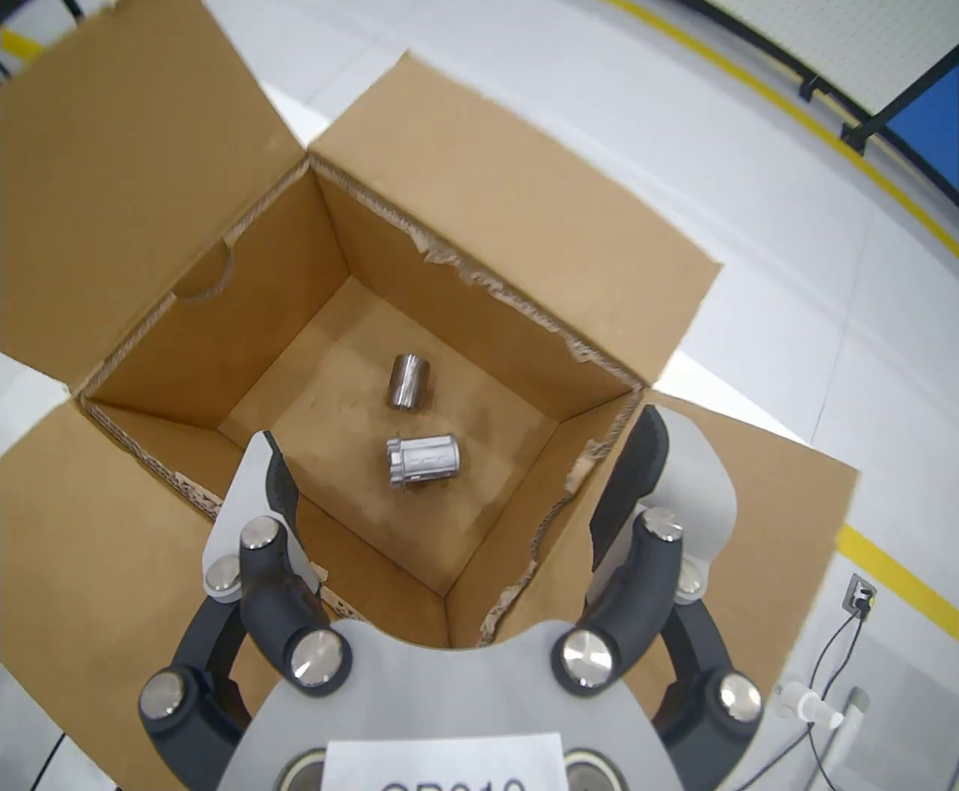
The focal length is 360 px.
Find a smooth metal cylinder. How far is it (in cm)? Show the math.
Position in the image: (408, 382)
Edge pixels: (404, 411), (415, 355)
Apparent span = sqrt((415 - 404)^2 + (411 - 355)^2) = 57 px
Actual span: about 5.7 cm
Distance = focal length * actual span / apparent span = 360 * 5.7 / 57 = 36.0 cm
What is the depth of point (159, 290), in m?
0.23
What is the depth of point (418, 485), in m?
0.37
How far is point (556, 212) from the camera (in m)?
0.27
